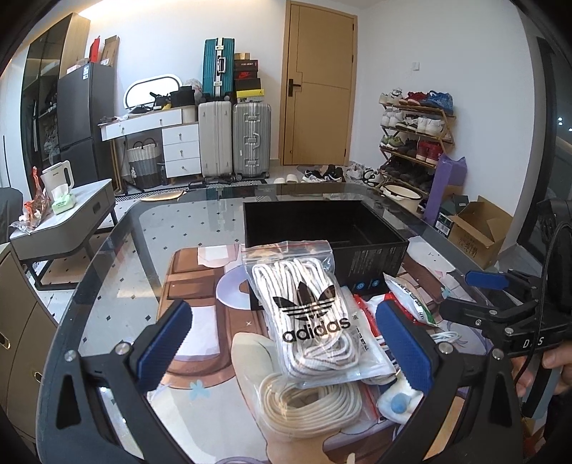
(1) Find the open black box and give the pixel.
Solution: <322, 228>
